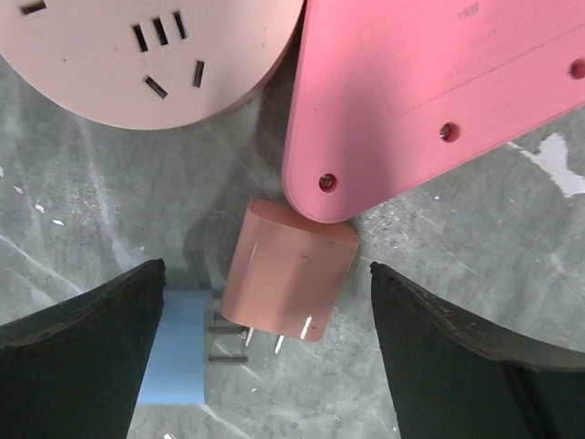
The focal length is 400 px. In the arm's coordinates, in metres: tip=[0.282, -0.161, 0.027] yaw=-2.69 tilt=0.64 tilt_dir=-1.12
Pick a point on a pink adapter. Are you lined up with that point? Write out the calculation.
Pink adapter: pixel (435, 77)
Spot straight below the gripper: (266, 268)
Offset right in the picture ≈ 0.052 m
Offset up in the picture ≈ 0.067 m
Picture right, in the arm's axes = (cos(yaw), sin(yaw)) = (cos(-2.69), sin(-2.69)) = (-0.900, -0.436)
Picture up, in the arm's axes = (-sin(yaw), cos(yaw)) = (0.436, -0.900)
Move = offset right × picture right + offset up × picture up = 0.052 × (-0.900, -0.436) + 0.067 × (0.436, -0.900) = (-0.018, -0.083) m
Goal = tip + move = (0.282, -0.161) + (-0.018, -0.083) = (0.264, -0.244) m
Length of the move = √((-0.018)² + (-0.083)²) = 0.085 m
Lined up (within 0.02 m)? 0.085 ≥ 0.02, so no
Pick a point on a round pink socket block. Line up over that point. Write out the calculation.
Round pink socket block: pixel (144, 64)
Spot straight below the gripper: (266, 268)
Offset right in the picture ≈ -0.035 m
Offset up in the picture ≈ 0.070 m
Picture right, in the arm's axes = (cos(yaw), sin(yaw)) = (cos(-2.69), sin(-2.69)) = (-0.900, -0.436)
Picture up, in the arm's axes = (-sin(yaw), cos(yaw)) = (0.436, -0.900)
Move = offset right × picture right + offset up × picture up = -0.035 × (-0.900, -0.436) + 0.070 × (0.436, -0.900) = (0.062, -0.048) m
Goal = tip + move = (0.282, -0.161) + (0.062, -0.048) = (0.344, -0.209) m
Length of the move = √(0.062² + (-0.048)²) = 0.078 m
Lined up before the move (within 0.02 m)? 0.078 ≥ 0.02, so no
